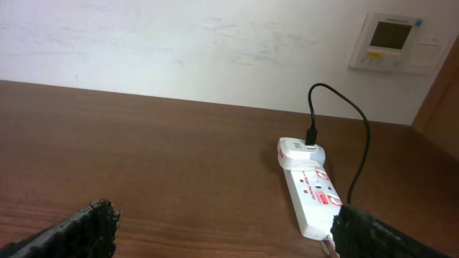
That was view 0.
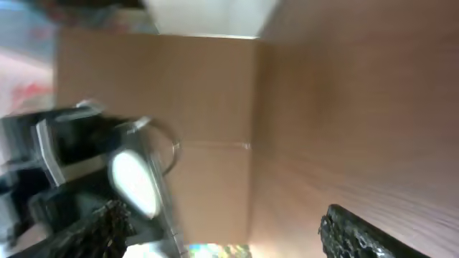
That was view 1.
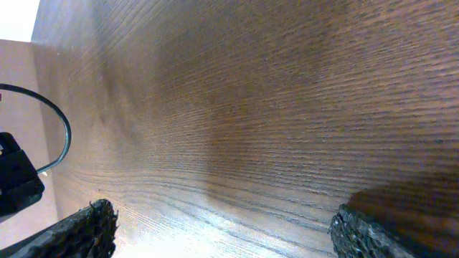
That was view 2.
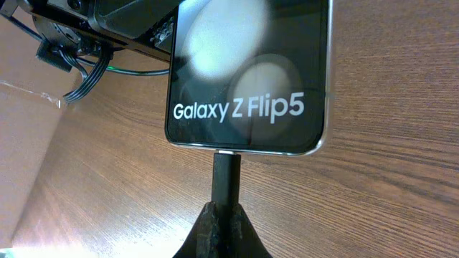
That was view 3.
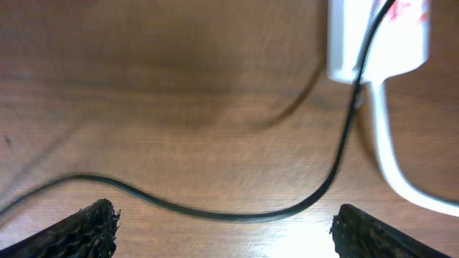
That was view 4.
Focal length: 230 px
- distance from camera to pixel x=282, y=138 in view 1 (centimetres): 50
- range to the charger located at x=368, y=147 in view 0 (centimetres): 50
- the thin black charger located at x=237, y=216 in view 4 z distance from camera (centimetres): 19
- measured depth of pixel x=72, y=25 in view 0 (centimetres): 55
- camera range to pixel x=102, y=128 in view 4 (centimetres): 18
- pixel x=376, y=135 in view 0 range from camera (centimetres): 57
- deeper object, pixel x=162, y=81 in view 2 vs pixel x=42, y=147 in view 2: pixel x=42, y=147 in view 2
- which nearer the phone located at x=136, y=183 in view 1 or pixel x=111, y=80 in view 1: phone located at x=136, y=183 in view 1
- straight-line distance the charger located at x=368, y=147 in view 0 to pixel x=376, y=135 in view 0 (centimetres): 9
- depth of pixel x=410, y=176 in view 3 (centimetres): 16
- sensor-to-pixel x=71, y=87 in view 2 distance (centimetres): 37
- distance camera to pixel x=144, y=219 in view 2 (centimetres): 24
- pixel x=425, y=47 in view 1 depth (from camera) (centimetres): 19
